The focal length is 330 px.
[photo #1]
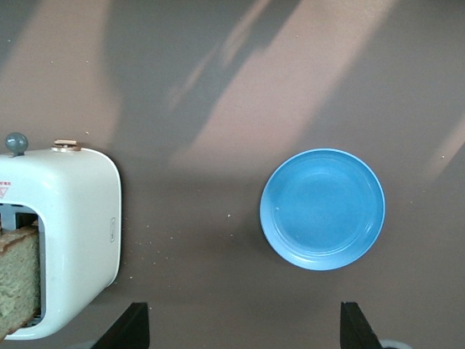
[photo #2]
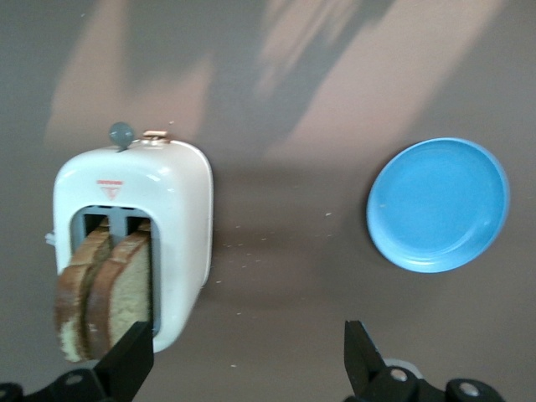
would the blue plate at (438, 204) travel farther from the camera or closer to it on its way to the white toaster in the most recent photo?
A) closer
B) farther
A)
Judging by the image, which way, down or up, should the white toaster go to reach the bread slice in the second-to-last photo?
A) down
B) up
A)
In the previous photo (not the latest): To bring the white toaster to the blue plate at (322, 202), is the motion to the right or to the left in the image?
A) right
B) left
A)
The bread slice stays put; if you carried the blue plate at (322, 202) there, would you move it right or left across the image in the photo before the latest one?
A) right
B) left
B)
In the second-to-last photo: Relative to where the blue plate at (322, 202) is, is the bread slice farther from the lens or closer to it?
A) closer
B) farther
A)
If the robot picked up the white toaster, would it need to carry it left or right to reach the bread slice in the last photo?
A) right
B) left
B)
